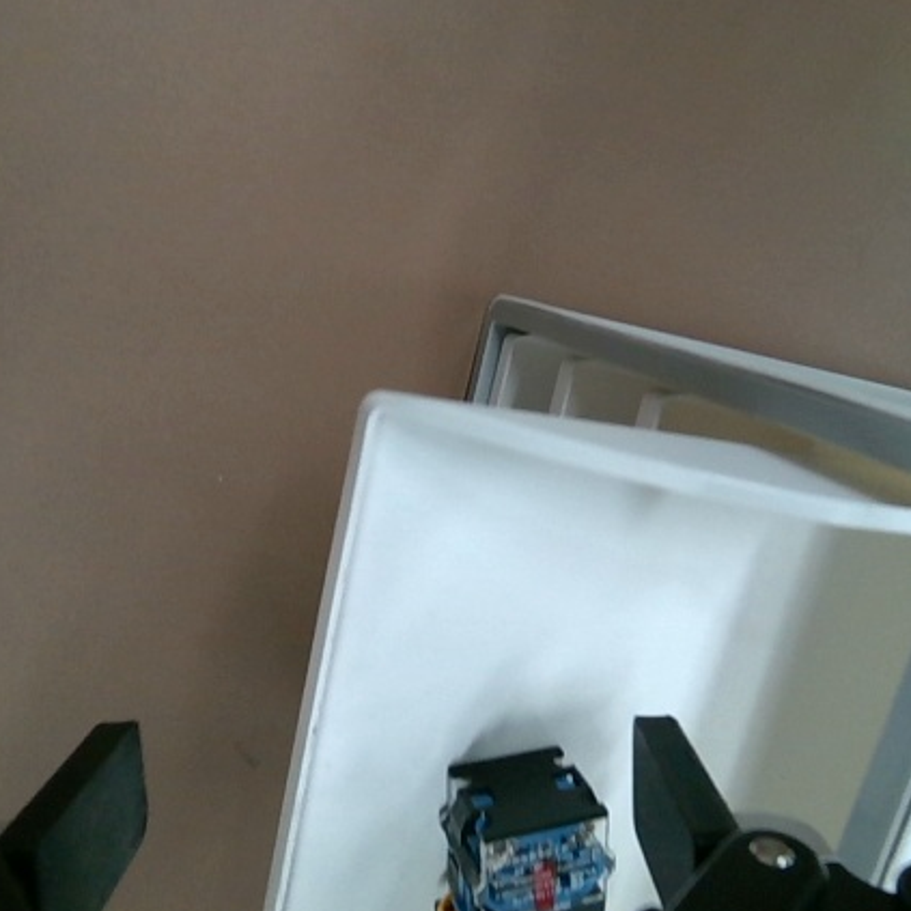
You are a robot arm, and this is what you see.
Query: How far forward must the end effector still travel before its fingertips draw even with the button near 528,843?
Result: 30 mm
Query: What move in the plane normal to the approach direction makes the tool tip face the button near 528,843 head-on?
Result: 32 mm right, 43 mm down
